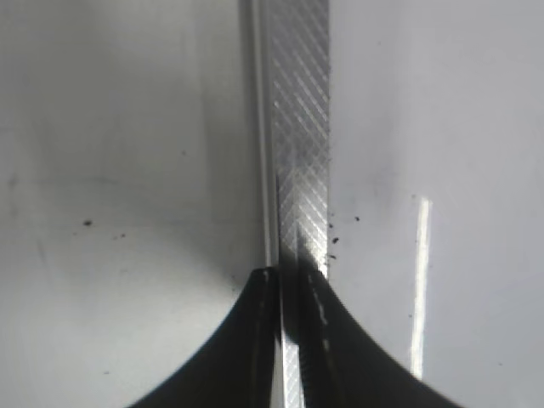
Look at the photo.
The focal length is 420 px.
Q1. Which sits closer to the camera, point x=492, y=102 or point x=535, y=300, in this frame?
A1. Point x=492, y=102.

Q2. Which is the more faraway one, point x=236, y=373 or point x=101, y=95?
A2. Point x=101, y=95.

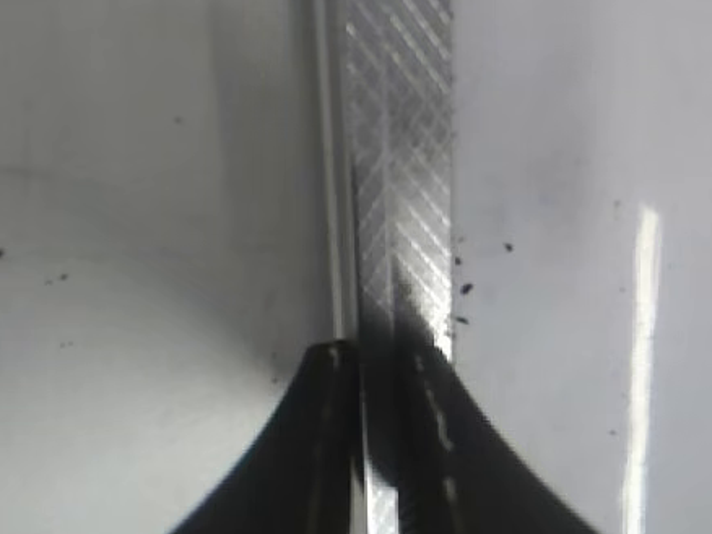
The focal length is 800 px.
Q3. Which sits closer to the camera, point x=101, y=88 or point x=270, y=383, in this frame?
A3. Point x=101, y=88.

Q4. Which is the more faraway one, point x=625, y=5 or point x=639, y=487?
A4. Point x=639, y=487.

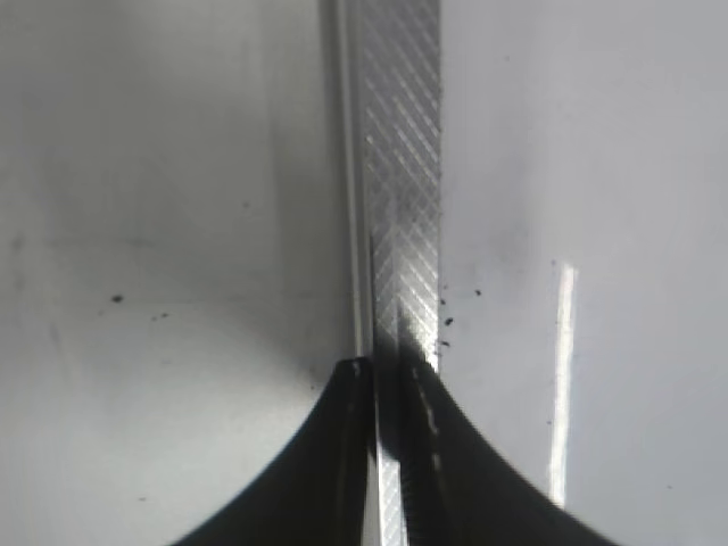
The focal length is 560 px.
Q5. Which sits closer to the camera, point x=50, y=99 or point x=692, y=266, in this frame?
A5. Point x=50, y=99.

Q6. Which is the more faraway one, point x=228, y=319 or point x=604, y=395?
A6. Point x=604, y=395.

